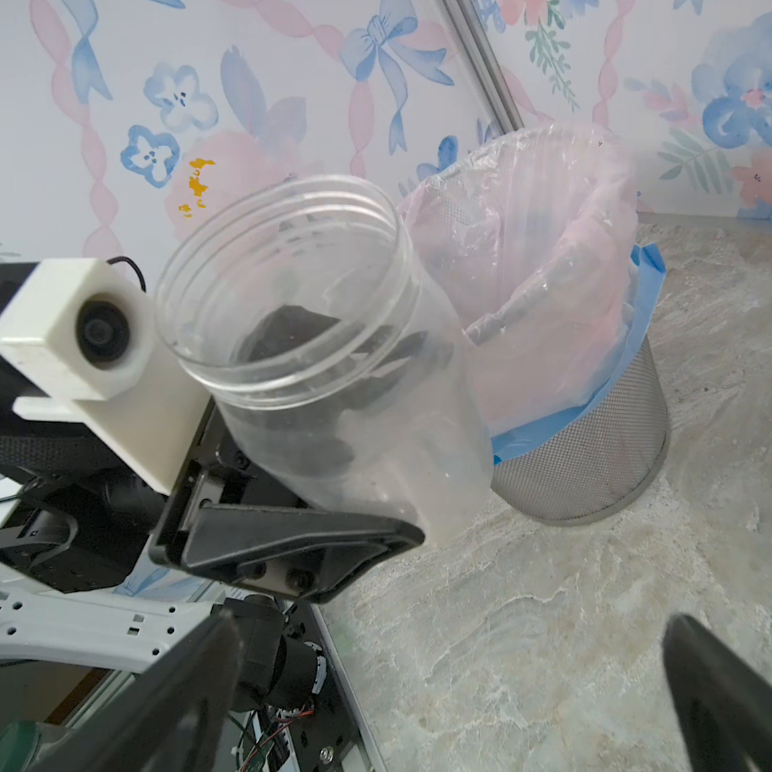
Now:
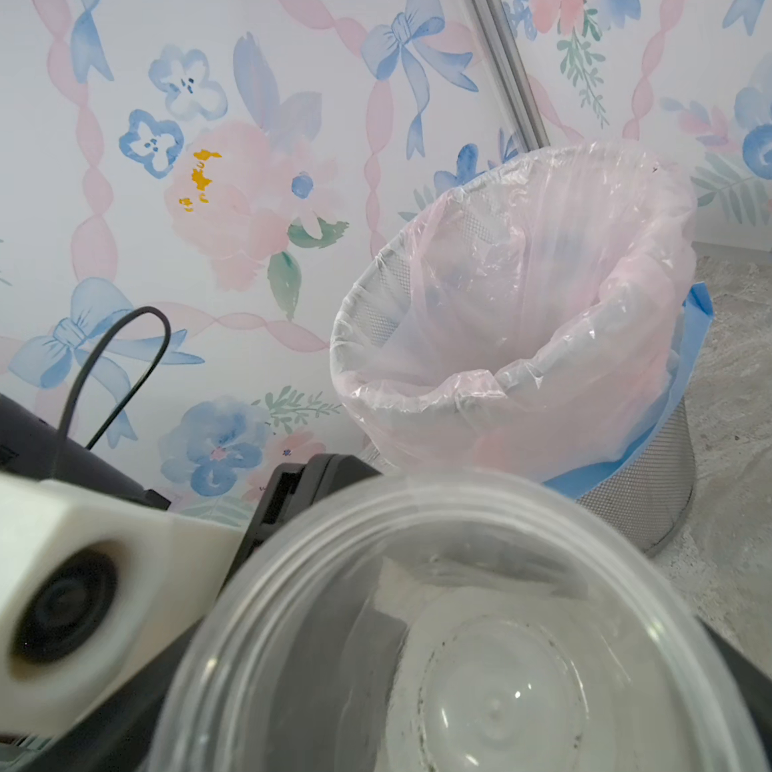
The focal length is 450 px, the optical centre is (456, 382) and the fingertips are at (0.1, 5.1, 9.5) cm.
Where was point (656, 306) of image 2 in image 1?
[600, 260]
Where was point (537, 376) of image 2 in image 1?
[501, 327]
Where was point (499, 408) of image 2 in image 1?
[471, 359]
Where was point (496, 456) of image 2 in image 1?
[474, 404]
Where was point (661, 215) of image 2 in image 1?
[603, 183]
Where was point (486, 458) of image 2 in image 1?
[465, 408]
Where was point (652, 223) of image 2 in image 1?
[596, 190]
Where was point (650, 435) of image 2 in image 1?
[611, 380]
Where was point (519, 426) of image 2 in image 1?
[491, 375]
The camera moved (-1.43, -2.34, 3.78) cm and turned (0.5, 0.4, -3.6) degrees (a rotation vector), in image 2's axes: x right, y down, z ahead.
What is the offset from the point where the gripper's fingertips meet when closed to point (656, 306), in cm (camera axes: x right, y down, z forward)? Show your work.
In image 1: (600, 260)
Lens distortion: small
With the camera's turn undone = (600, 260) rotated by (-0.5, -0.4, 3.6) degrees = (603, 274)
Parallax in x = 603 - 656 = -53 px
Pixels from centre = 603 - 456 = 147 px
Depth = (focal length · move right - pixels from centre · move ahead) / parallax = (450 · (-1.43) - 147 · 3.78) / (-53) = (-643.5 - 555.66) / (-53) = -1199.16 / (-53) = 22.6 cm
Right of the camera ≈ 10.2 cm
Down from the camera ≈ -3.6 cm
Offset = (right, down, depth) - fingertips = (10.2, -3.6, 22.6) - (0.1, 5.1, 9.5) = (10.1, -8.7, 13.1) cm
Is that point where the fingertips would close? no
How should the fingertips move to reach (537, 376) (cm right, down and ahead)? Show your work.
In image 1: (501, 327)
Lens distortion: small, but non-square pixels can throw off triangulation
Depth ≈ 22.6 cm
Right of the camera = (x - centre x) · depth / focal length = (537 - 456) · 22.6 / 450 = 4.1 cm
Down from the camera = (y - centre y) · depth / focal length = (376 - 382) · 22.6 / 450 = -0.3 cm
Offset = (right, down, depth) - fingertips = (4.1, -0.3, 22.6) - (0.1, 5.1, 9.5) = (4.0, -5.4, 13.1) cm
Is that point where the fingertips would close? no
